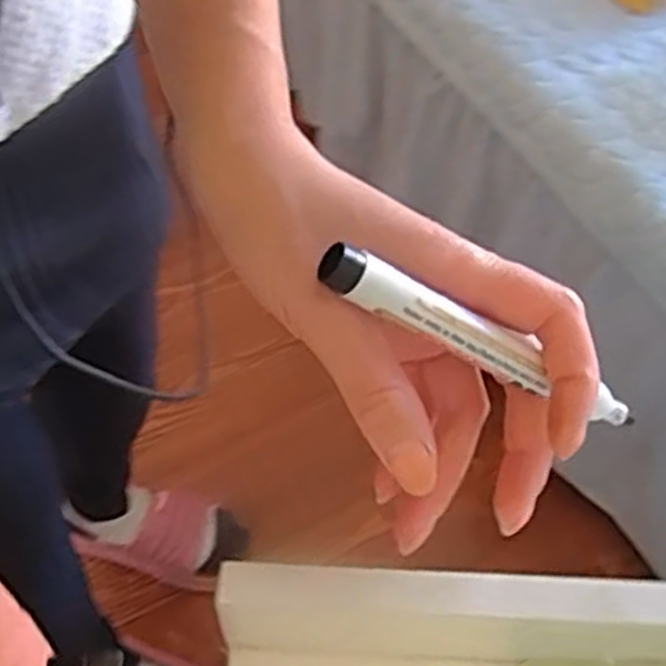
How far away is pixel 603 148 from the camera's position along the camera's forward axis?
826mm

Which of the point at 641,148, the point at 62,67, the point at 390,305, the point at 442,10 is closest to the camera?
the point at 390,305

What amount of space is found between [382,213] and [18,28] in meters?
0.26

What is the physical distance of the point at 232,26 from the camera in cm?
27.5

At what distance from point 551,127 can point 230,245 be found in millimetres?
668

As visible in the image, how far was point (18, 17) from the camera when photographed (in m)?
0.42

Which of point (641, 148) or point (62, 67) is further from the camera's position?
point (641, 148)

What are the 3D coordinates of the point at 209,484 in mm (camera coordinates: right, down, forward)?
(-143, 175, 1047)

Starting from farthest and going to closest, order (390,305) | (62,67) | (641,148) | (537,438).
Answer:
(641,148) → (62,67) → (537,438) → (390,305)

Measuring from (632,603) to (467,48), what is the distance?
2.497 feet

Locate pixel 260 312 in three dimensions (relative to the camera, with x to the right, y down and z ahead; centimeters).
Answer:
(-9.4, -2.9, 114.1)

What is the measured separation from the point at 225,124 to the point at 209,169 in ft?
0.05

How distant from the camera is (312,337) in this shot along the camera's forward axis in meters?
0.25

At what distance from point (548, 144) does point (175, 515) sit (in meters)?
0.59

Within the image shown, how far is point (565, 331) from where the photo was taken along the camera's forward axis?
0.26 metres

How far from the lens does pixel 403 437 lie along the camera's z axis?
0.26 metres

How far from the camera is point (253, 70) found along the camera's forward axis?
0.896ft

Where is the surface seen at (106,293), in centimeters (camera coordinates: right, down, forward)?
(-15.0, -2.8, 59.0)

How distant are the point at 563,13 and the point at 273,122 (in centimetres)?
78.9

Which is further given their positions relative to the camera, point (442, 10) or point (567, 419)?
point (442, 10)

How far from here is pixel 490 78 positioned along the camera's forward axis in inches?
35.00

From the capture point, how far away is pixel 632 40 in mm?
929

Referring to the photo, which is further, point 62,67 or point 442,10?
point 442,10
